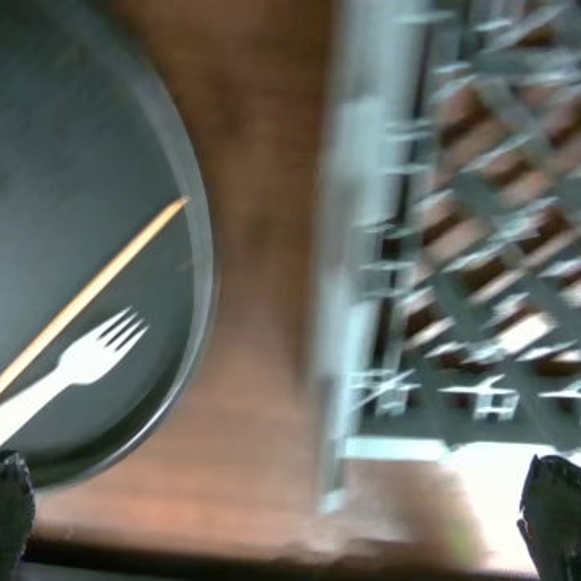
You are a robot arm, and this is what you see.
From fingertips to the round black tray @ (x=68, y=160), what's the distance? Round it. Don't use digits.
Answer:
Twenty-four centimetres.
